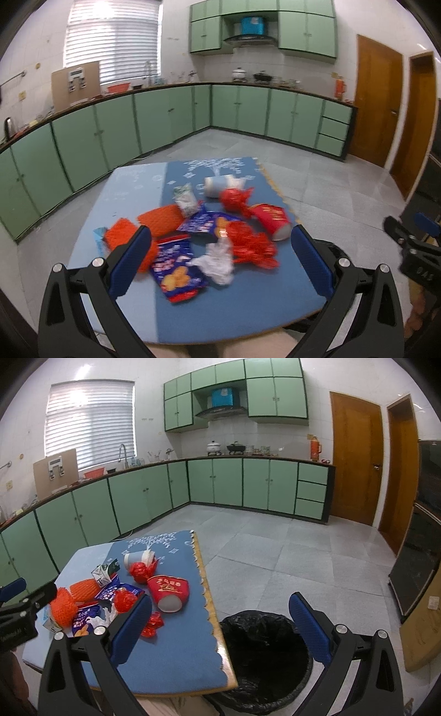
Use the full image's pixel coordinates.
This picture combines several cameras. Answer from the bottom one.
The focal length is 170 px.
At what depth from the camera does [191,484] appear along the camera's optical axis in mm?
2652

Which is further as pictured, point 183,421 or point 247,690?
point 183,421

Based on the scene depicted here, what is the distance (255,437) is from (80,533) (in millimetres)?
2755

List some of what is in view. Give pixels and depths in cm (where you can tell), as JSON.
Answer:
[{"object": "dark appliance", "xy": [419, 567]}, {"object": "black-lined bin", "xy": [265, 658], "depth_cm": 52.6}, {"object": "red cup", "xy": [170, 591], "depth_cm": 32.5}]

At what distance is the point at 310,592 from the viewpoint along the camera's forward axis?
1.000 m

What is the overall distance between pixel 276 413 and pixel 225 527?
65.57 inches

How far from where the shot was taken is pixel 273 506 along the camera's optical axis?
7.171 feet

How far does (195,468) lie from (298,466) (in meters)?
1.547

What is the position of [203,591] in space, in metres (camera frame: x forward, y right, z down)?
(0.388, -0.041, 0.109)

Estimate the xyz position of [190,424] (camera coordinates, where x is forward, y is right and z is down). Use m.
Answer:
(2.208, -0.493, -1.983)

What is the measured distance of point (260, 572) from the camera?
4.009ft

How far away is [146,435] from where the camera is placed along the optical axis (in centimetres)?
216.6

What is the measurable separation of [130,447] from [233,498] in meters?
1.826

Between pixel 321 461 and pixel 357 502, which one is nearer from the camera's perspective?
pixel 321 461

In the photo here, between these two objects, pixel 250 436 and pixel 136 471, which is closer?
pixel 136 471

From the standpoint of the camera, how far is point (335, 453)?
182.1 centimetres

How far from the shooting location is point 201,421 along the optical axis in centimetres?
230.3

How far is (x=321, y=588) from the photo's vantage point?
101.9cm
